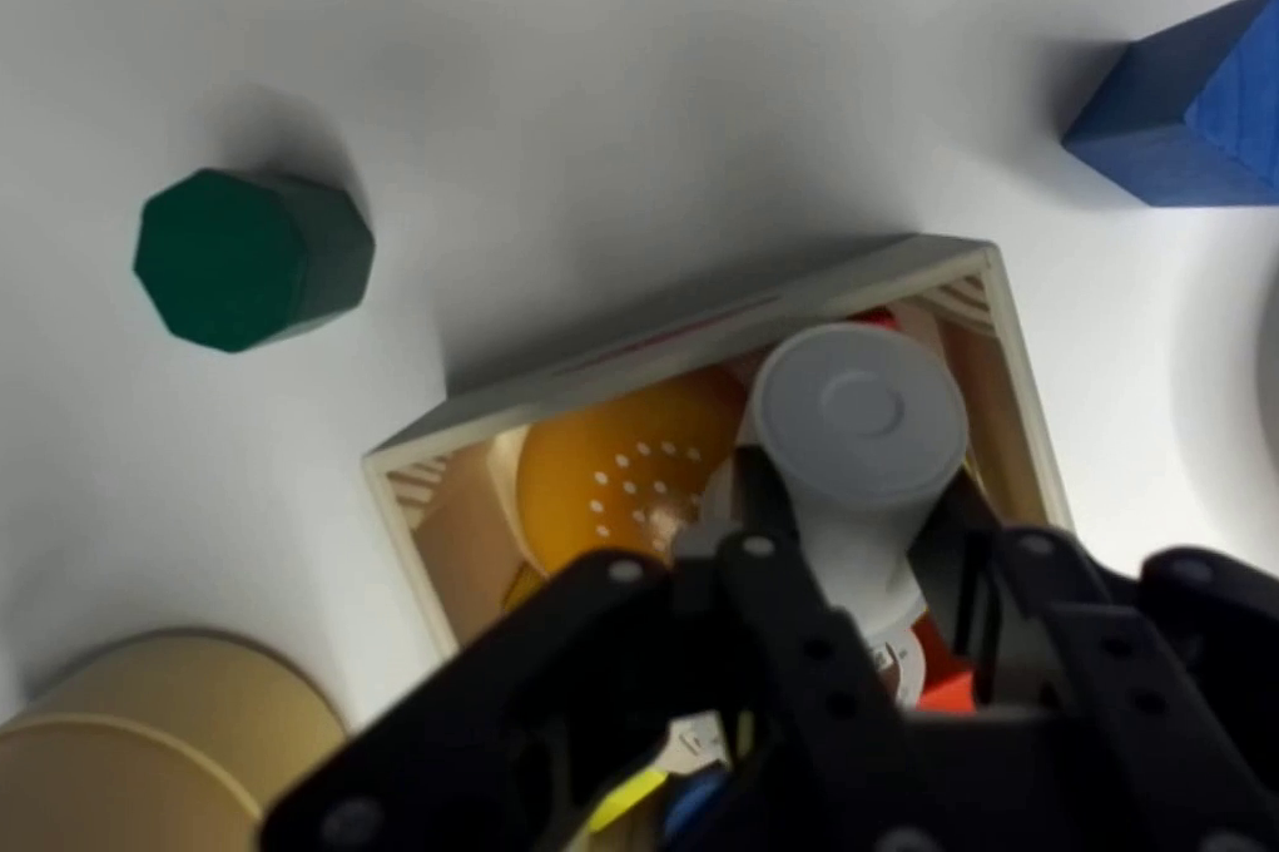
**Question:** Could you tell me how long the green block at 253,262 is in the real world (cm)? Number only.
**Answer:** 5.3

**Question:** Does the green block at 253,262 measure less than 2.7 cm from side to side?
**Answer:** No.

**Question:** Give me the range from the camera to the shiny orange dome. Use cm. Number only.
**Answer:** 21.9

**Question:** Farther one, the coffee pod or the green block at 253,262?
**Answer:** green block

